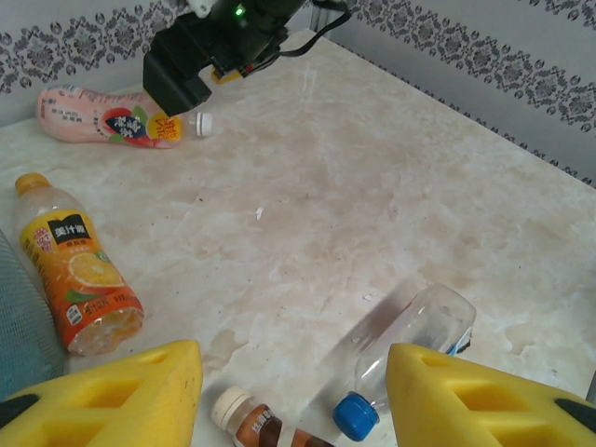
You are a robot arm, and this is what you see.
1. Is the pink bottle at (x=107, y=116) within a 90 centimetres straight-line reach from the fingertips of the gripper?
Yes.
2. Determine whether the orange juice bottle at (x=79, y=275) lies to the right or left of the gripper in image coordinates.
left
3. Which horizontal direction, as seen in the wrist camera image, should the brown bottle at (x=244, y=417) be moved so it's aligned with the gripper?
right
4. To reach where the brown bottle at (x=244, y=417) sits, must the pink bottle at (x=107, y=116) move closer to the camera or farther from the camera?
closer
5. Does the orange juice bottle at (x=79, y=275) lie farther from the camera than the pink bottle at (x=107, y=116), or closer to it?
closer
